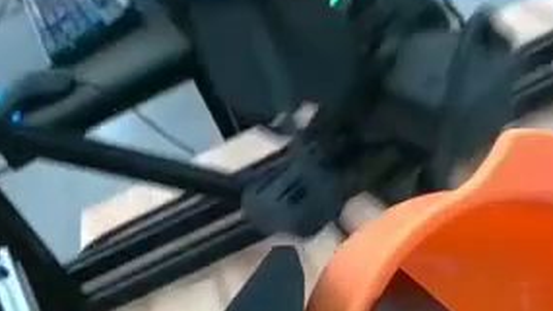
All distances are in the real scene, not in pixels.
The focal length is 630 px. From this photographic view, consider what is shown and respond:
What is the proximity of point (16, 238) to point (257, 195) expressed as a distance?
267 mm

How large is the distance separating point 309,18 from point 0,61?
0.88 meters

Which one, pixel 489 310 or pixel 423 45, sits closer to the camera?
pixel 489 310

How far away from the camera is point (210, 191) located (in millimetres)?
521

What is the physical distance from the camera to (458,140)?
30.2 centimetres

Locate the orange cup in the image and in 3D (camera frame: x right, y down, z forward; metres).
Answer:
(503, 282), at (0.044, 0.025, 0.123)

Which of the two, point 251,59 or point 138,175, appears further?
point 138,175

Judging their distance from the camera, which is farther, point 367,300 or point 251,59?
point 251,59

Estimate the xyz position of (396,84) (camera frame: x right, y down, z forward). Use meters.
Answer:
(0.058, -0.034, 0.308)

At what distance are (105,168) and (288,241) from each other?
6.44 inches

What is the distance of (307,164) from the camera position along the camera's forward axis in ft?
1.08

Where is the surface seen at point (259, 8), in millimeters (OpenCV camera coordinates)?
(-7, -58, 254)

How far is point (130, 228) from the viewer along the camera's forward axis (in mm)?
621

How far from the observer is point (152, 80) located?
32.61 inches

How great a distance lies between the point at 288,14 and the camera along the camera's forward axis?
0.26 metres

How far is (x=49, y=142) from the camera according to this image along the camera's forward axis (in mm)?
470

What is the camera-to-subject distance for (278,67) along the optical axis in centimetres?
26.3

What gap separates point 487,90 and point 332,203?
0.09m
